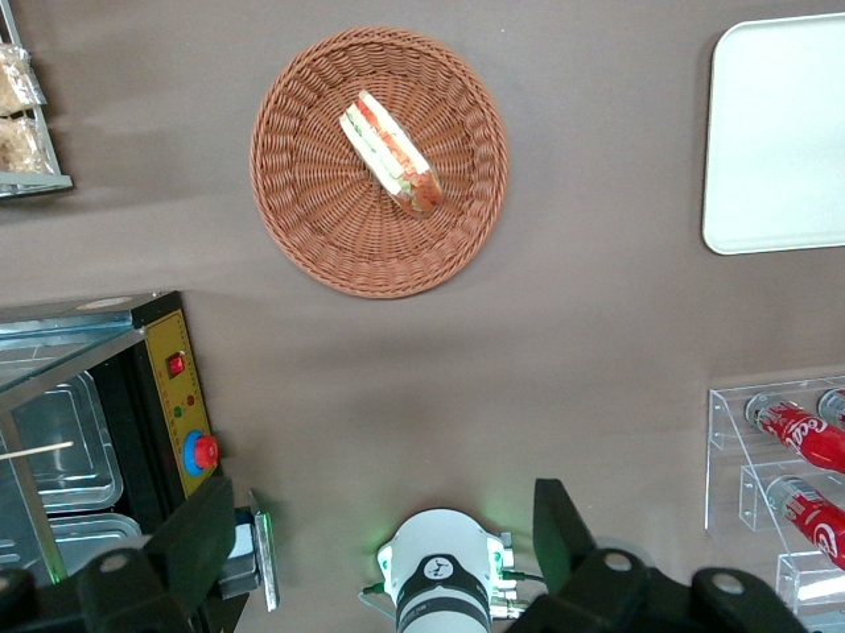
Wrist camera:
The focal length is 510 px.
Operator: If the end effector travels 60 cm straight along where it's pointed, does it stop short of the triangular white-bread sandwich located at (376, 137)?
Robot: Nope
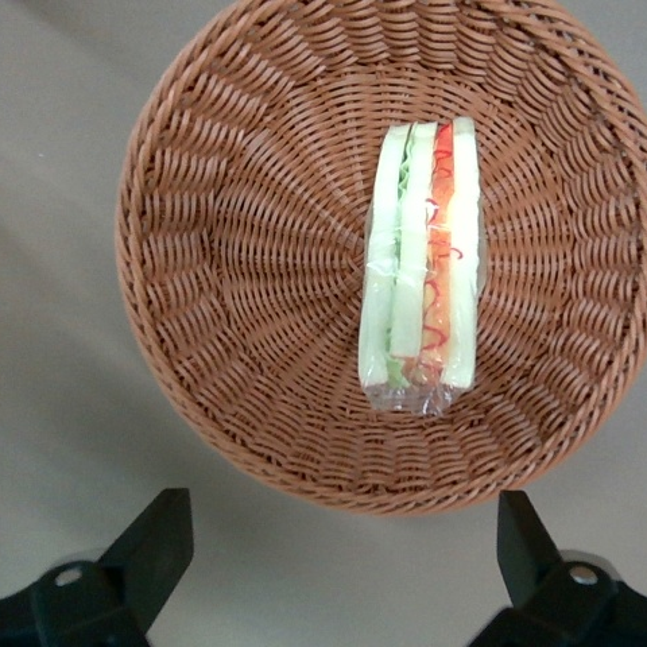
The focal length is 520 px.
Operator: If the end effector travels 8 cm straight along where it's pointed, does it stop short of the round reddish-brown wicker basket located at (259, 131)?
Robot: Yep
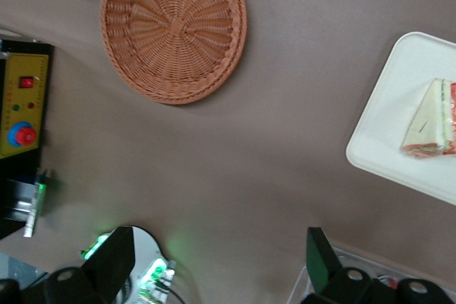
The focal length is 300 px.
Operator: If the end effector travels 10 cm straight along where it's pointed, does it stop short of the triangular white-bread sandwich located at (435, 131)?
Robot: Yep
